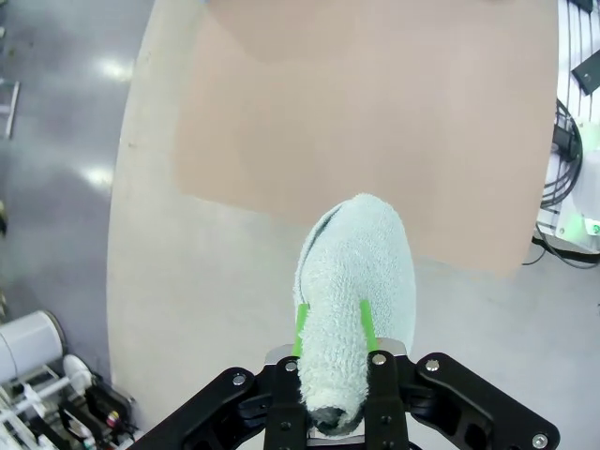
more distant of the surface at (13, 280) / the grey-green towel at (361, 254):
the surface at (13, 280)
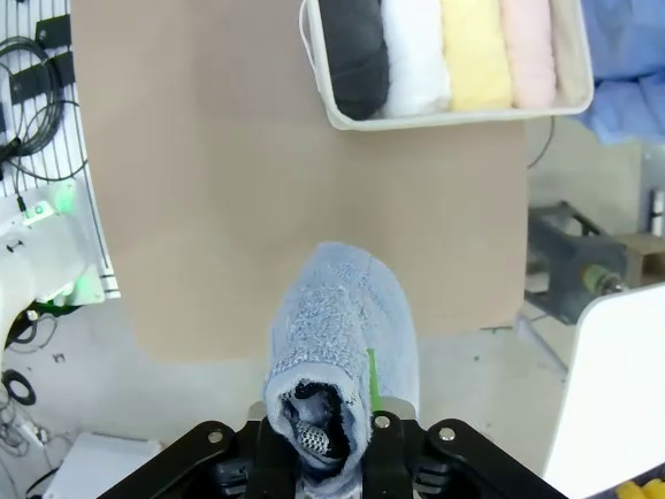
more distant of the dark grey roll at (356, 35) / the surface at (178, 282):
the surface at (178, 282)
